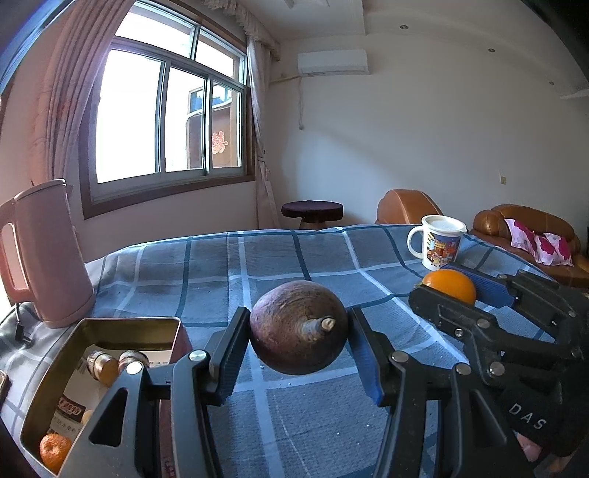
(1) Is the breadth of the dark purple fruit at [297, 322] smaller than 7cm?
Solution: yes
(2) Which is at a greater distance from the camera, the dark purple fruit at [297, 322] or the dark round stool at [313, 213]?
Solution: the dark round stool
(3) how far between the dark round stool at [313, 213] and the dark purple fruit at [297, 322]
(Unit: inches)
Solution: 81.0in
